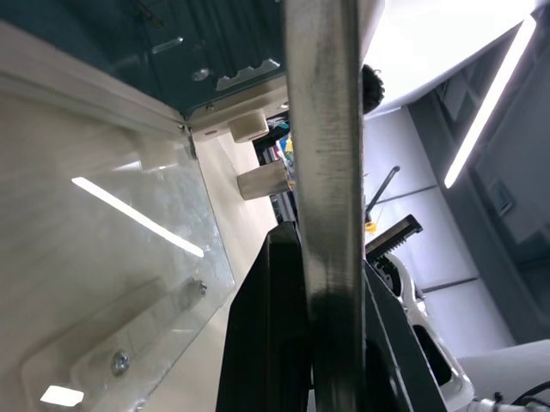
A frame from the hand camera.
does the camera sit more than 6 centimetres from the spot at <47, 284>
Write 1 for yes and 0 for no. 1
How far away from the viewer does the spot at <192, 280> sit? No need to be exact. Approximately 24 centimetres
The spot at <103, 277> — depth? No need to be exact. Approximately 16 centimetres
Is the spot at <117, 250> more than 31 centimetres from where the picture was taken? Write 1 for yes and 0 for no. 0
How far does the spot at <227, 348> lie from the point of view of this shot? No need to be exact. Approximately 6 centimetres
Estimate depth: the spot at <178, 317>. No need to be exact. Approximately 21 centimetres
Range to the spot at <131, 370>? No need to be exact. Approximately 16 centimetres
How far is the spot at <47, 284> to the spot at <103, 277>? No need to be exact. Approximately 3 centimetres
